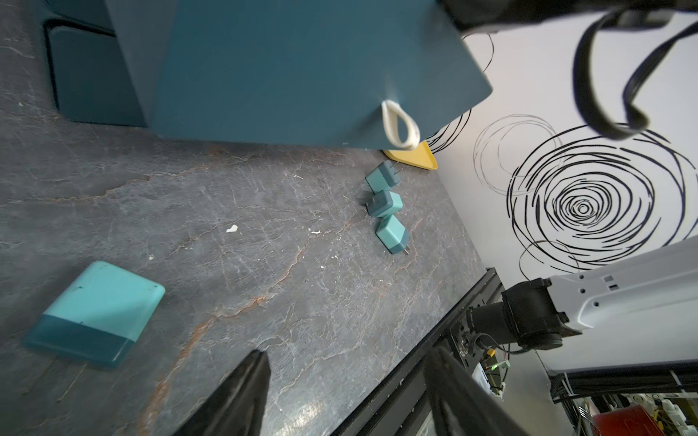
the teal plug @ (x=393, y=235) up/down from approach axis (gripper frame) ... 9.7 cm down
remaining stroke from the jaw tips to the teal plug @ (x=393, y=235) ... 25.7 cm
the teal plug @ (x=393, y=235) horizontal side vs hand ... right
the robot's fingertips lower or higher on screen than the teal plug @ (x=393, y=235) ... lower
